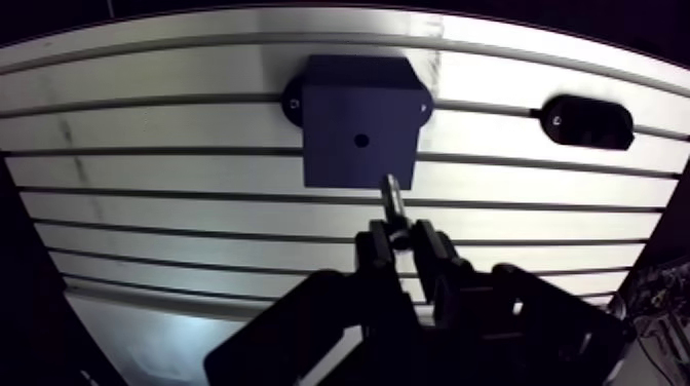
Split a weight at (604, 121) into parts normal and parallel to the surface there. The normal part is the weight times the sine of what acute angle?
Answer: 22 degrees
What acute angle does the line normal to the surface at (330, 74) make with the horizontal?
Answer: 0 degrees
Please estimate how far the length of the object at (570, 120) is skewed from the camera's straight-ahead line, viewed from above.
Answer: 86 degrees
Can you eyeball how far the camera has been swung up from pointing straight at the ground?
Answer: 36 degrees
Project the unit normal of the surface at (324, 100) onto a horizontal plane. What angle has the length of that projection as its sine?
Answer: 1 degree
